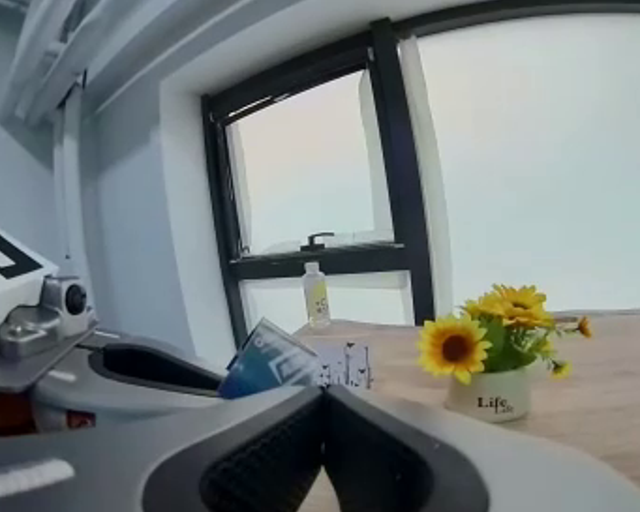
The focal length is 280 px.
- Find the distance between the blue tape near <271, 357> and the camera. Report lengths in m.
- 0.132 m.
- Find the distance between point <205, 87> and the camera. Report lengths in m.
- 1.168 m.
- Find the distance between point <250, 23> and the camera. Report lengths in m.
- 0.810 m.
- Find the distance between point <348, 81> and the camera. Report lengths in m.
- 1.012 m.
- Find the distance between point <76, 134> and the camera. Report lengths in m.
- 1.173 m.
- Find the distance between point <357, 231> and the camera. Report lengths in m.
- 1.138 m.
